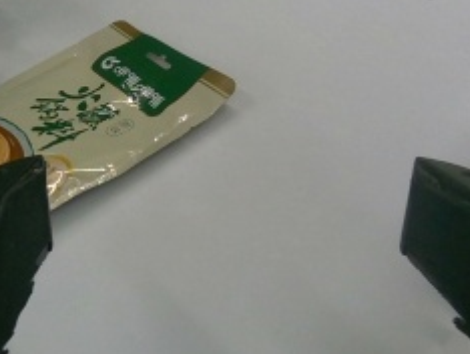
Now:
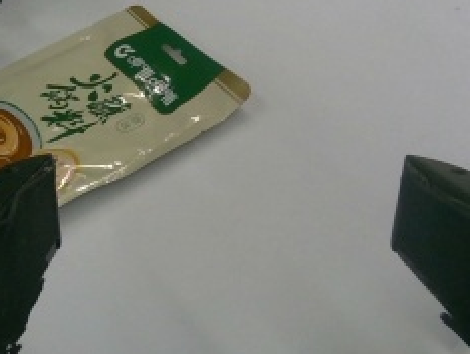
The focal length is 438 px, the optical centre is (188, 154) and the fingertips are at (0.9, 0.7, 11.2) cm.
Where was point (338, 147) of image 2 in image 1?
[326, 135]
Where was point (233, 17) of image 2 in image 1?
[214, 22]
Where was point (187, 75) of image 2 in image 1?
[173, 78]
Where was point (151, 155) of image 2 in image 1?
[142, 155]
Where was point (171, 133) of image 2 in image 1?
[161, 134]
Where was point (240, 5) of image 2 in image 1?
[219, 11]
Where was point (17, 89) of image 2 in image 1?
[7, 105]
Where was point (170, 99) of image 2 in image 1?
[158, 102]
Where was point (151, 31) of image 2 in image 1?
[135, 42]
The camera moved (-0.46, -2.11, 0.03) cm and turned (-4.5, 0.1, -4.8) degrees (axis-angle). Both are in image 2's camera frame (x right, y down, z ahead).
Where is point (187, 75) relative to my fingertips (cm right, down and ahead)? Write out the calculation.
Same point in image 1: (173, 78)
Lens distortion: small
With the camera's turn undone = (173, 78) rotated by (4.5, -0.1, 4.8) degrees = (180, 41)
Parallax in y = 41 - 75 = -34 px
Pixels from centre = 41 - 154 = -113 px
Depth = (focal length * move down - pixels from centre * move ahead) / parallax = (438 * (-2.11) - (-113) * 0.03) / (-34) = (-924.18 - (-3.39)) / (-34) = -920.79 / (-34) = 27.1 cm
Right of the camera = (x - centre x) * depth / focal length = (187 - 188) * 27.1 / 438 = -0.1 cm
Down from the camera = (y - centre y) * depth / focal length = (75 - 154) * 27.1 / 438 = -4.9 cm
Offset = (right, down, depth) - fingertips = (-0.1, -4.9, 27.1) - (0.9, 0.7, 11.2) = (-1.0, -5.6, 15.9) cm
Between the fingers? no
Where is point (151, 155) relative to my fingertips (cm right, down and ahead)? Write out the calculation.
Same point in image 1: (142, 155)
Lens distortion: small
With the camera's turn undone = (142, 155) rotated by (4.5, -0.1, 4.8) degrees = (143, 117)
Parallax in y = 117 - 155 = -38 px
Pixels from centre = 117 - 154 = -37 px
Depth = (focal length * move down - pixels from centre * move ahead) / parallax = (438 * (-2.11) - (-37) * 0.03) / (-38) = (-924.18 - (-1.11)) / (-38) = -923.07 / (-38) = 24.3 cm
Right of the camera = (x - centre x) * depth / focal length = (151 - 188) * 24.3 / 438 = -2.1 cm
Down from the camera = (y - centre y) * depth / focal length = (155 - 154) * 24.3 / 438 = 0.1 cm
Offset = (right, down, depth) - fingertips = (-2.1, 0.1, 24.3) - (0.9, 0.7, 11.2) = (-3.0, -0.6, 13.1) cm
Between the fingers? no
